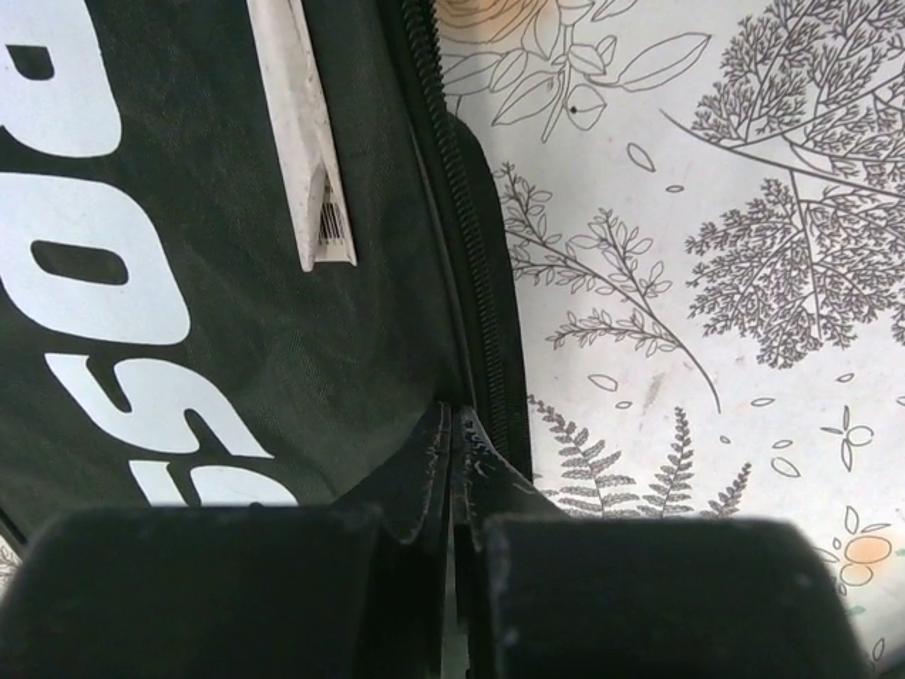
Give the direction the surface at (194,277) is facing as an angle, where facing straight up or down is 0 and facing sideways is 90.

Roughly 4°.

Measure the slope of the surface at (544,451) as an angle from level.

Roughly 0°.

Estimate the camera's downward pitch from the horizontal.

Roughly 67°.

